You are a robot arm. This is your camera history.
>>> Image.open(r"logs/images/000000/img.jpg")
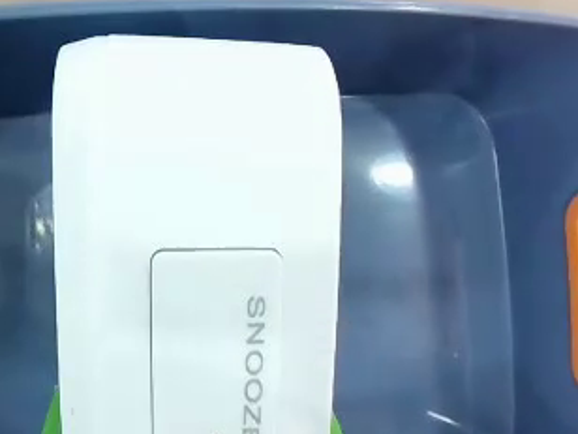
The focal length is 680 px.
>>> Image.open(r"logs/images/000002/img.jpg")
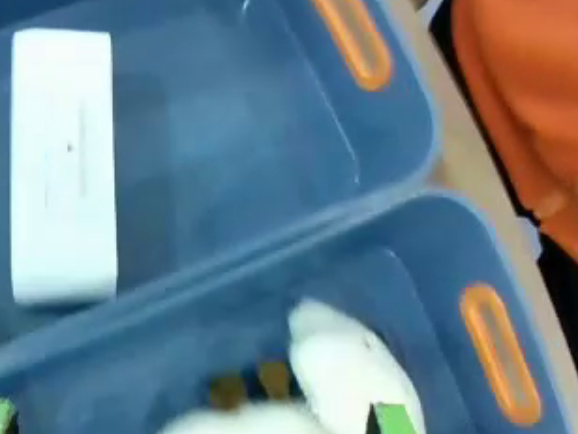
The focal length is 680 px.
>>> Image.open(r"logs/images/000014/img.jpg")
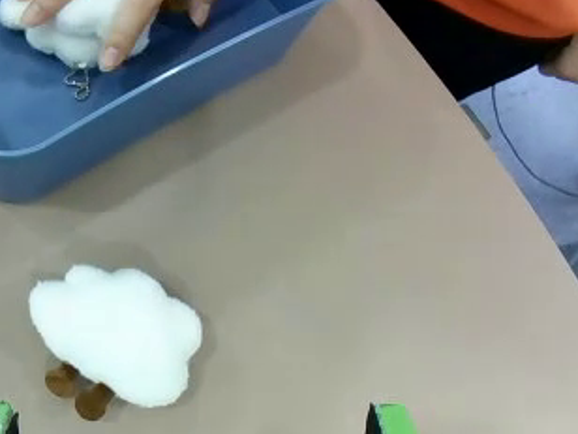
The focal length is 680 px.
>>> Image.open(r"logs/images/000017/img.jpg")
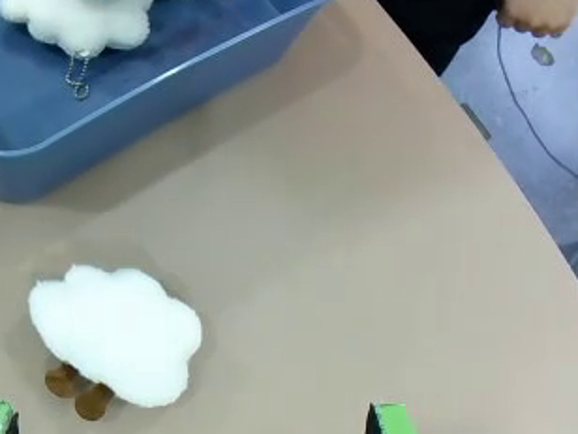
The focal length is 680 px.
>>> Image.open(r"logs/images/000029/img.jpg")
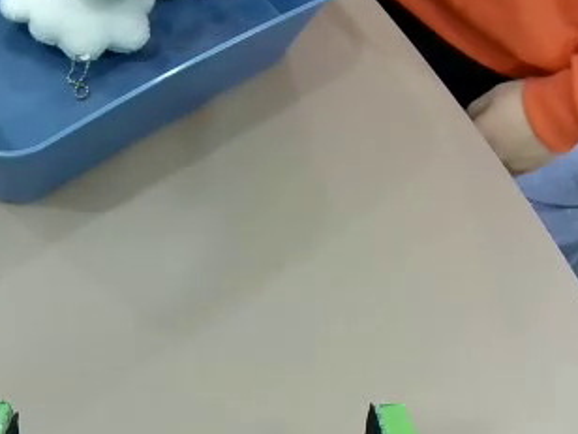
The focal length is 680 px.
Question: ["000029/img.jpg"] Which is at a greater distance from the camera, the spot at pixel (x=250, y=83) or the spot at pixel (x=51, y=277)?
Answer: spot at pixel (x=250, y=83)

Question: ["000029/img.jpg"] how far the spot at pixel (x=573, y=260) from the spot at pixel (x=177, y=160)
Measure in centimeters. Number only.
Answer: 93.3

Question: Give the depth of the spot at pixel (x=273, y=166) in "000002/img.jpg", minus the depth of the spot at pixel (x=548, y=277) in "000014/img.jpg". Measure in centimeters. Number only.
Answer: -13.7

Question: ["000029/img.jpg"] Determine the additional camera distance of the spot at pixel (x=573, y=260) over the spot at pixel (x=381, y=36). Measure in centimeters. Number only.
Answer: 61.2

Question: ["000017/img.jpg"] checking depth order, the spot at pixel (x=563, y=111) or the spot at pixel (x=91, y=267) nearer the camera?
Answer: spot at pixel (x=91, y=267)

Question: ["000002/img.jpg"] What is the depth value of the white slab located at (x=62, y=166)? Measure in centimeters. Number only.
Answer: 29.1

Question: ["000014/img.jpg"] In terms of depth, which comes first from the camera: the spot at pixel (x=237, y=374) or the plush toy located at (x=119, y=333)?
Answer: plush toy located at (x=119, y=333)

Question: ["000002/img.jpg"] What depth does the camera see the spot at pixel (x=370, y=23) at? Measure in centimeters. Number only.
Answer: 36.2

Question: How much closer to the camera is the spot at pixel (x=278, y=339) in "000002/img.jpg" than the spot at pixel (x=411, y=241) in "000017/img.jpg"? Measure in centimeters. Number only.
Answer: 12.0

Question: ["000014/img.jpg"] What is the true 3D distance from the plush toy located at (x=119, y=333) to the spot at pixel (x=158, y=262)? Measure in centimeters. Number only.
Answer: 7.6

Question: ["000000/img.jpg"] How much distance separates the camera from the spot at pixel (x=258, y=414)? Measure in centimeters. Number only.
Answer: 10.3

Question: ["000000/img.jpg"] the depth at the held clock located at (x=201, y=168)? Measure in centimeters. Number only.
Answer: 9.8

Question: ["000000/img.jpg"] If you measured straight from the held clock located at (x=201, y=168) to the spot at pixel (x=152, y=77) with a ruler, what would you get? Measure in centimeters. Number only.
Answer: 1.5

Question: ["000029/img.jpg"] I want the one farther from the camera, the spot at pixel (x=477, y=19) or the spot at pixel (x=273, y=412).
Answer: spot at pixel (x=477, y=19)

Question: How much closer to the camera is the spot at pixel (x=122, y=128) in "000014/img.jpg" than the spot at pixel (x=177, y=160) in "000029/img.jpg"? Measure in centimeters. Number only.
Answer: 6.0

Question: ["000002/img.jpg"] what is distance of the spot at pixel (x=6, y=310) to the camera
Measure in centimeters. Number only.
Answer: 34.0

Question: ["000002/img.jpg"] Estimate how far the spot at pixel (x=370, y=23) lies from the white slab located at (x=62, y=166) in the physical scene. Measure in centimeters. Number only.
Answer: 18.2

